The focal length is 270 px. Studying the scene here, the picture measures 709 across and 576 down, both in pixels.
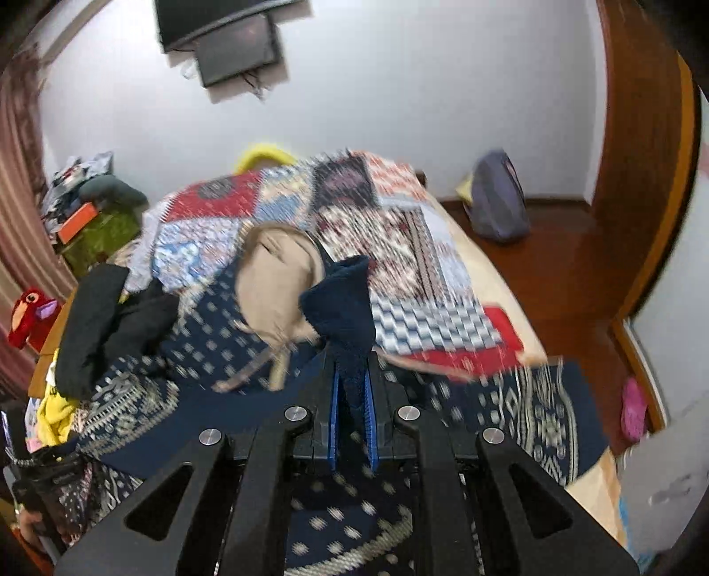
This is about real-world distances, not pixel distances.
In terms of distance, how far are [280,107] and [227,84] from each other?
0.313m

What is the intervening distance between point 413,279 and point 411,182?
31.6 cm

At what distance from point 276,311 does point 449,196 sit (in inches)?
55.44

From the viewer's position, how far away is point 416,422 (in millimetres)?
72

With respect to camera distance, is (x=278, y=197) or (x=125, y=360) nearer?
(x=125, y=360)

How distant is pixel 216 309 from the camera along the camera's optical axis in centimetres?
33.3

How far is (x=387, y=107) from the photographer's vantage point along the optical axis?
1079mm

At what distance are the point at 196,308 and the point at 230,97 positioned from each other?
1.240m

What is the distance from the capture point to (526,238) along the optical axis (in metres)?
1.191

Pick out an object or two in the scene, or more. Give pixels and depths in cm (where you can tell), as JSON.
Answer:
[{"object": "hoodie", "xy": [345, 310]}, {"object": "grey bag", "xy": [496, 200], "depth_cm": 112.2}]

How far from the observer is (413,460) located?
62mm

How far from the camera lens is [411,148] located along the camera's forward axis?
4.040ft

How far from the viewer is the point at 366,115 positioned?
1114 mm

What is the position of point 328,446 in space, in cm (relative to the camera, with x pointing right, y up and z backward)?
(-0.5, -4.2, -6.6)

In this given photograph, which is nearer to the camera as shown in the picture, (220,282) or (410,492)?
(410,492)

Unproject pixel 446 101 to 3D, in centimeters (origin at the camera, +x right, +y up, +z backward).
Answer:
(49.2, 93.6, -103.5)

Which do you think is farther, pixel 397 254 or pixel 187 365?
pixel 397 254

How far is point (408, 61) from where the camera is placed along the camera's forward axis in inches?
35.48
